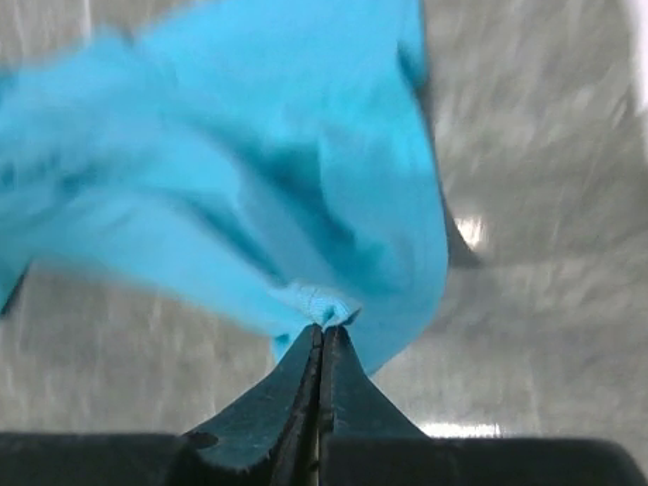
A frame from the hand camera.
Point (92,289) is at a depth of 438 millimetres.
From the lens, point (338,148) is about 321 millimetres away.
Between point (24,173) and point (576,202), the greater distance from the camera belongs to point (24,173).
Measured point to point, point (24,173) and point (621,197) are 413 millimetres apart.
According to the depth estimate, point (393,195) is 309 millimetres from the camera.
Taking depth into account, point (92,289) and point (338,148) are 240 millimetres apart.
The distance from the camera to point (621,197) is 256 millimetres.
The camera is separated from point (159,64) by 418 millimetres.
